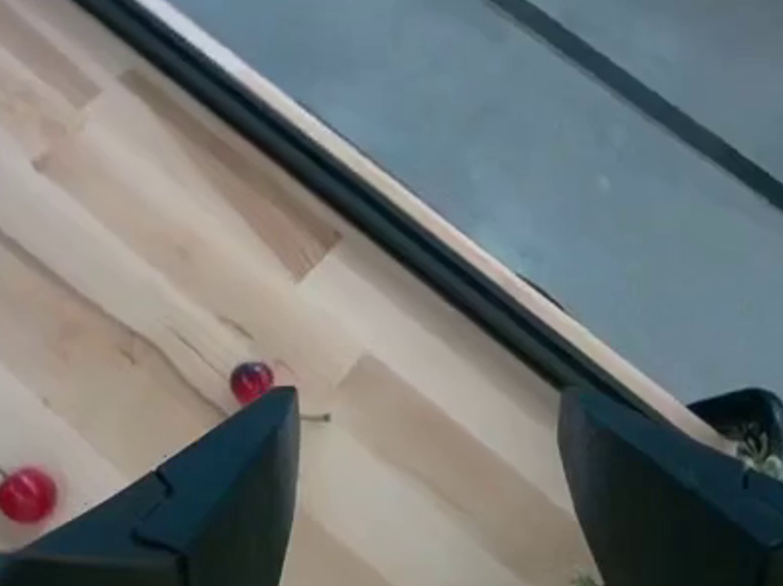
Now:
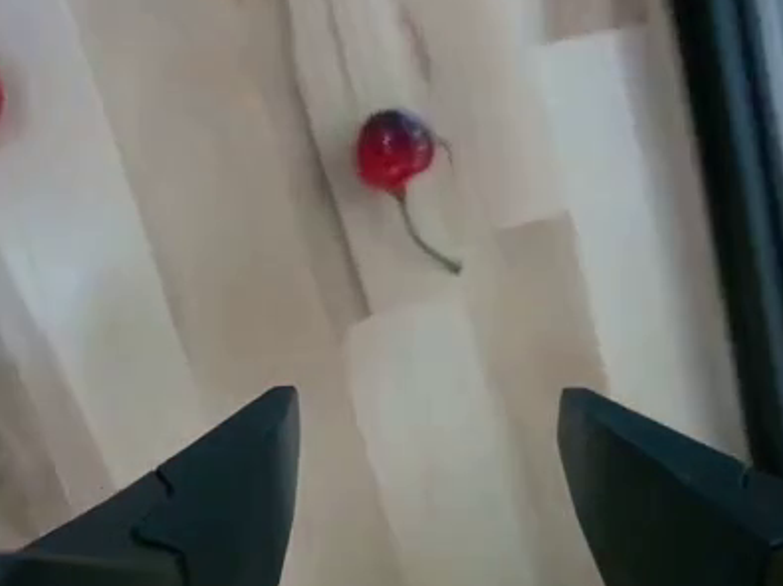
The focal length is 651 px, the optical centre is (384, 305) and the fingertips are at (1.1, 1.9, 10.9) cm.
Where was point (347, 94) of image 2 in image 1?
[213, 369]
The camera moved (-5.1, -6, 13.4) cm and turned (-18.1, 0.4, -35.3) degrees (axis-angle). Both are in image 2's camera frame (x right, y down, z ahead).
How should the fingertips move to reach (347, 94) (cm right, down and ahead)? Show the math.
Match in image 1: (213, 369)
Lens distortion: small
With the camera's turn undone = (213, 369) rotated by (18.1, -0.4, 35.3) degrees = (259, 55)
Parallax in x = 259 - 347 = -88 px
Pixels from centre = 259 - 384 = -125 px
Depth = (focal length * move right - pixels from centre * move ahead) / parallax = (651 * (-5.1) - (-125) * 13.4) / (-88) = (-3320.1 - (-1675)) / (-88) = -1645.1 / (-88) = 18.7 cm
Right of the camera = (x - centre x) * depth / focal length = (347 - 384) * 18.7 / 651 = -1.1 cm
Down from the camera = (y - centre y) * depth / focal length = (94 - 305) * 18.7 / 651 = -6.1 cm
Offset = (right, down, depth) - fingertips = (-1.1, -6.1, 18.7) - (1.1, 1.9, 10.9) = (-2.2, -8.0, 7.8) cm
Would the fingertips close on that exact spot? no
